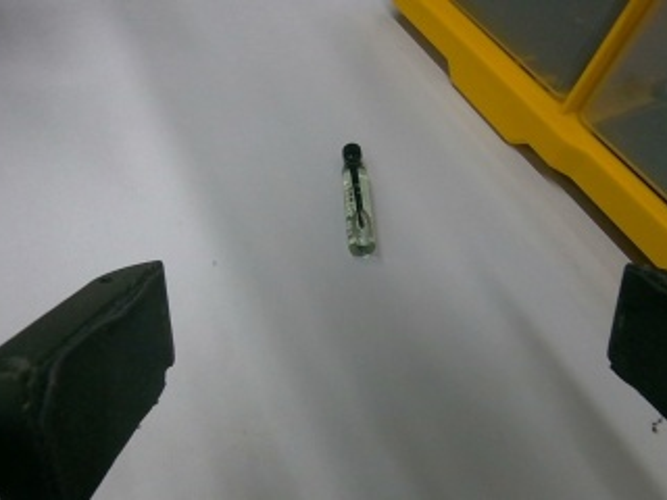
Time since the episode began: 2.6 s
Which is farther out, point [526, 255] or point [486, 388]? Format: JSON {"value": "point [526, 255]"}
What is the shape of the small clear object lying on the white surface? A thin cylinder
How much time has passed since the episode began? 2.6 s
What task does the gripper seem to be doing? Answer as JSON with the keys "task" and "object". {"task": "approaching to pick up", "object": "small clear vial with a black cap"}
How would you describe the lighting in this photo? Dim, with soft shadows
